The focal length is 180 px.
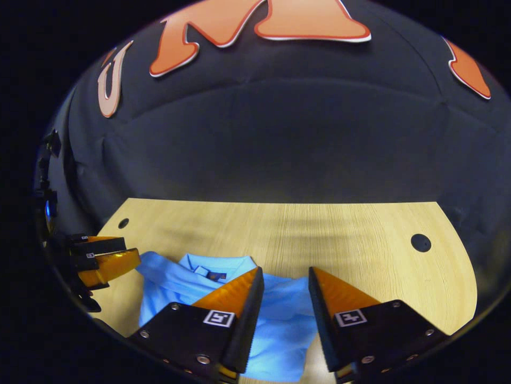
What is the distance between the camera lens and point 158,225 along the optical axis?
1.286ft

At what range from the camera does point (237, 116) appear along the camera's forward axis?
0.794ft

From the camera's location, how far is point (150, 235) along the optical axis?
363mm

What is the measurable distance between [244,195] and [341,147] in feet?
0.77

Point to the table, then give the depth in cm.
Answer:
[346,235], 27.4 cm

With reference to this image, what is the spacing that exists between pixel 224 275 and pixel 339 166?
0.942ft

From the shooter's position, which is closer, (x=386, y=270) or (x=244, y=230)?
(x=386, y=270)

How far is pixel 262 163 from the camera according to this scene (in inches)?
11.84

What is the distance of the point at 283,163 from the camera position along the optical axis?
0.29 m

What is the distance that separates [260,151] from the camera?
283 millimetres

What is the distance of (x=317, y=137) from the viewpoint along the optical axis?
0.24 m

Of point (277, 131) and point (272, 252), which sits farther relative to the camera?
point (272, 252)

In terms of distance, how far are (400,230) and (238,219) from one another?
0.35 m

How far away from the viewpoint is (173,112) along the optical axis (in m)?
0.26

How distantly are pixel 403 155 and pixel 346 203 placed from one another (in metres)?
0.17

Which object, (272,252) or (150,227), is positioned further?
(150,227)

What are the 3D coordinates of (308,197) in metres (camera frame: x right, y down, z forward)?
(0.110, 0.012, 0.344)

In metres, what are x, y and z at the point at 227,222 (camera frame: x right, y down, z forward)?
(-0.062, 0.076, 0.363)
